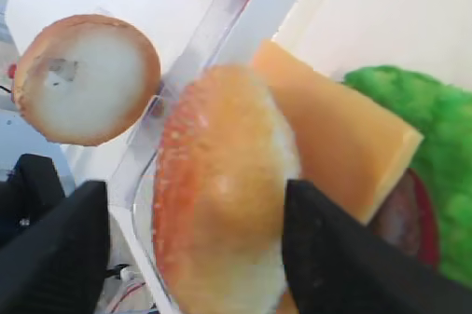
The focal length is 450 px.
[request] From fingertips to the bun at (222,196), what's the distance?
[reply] The distance from the fingertips to the bun at (222,196) is 0.008 metres.
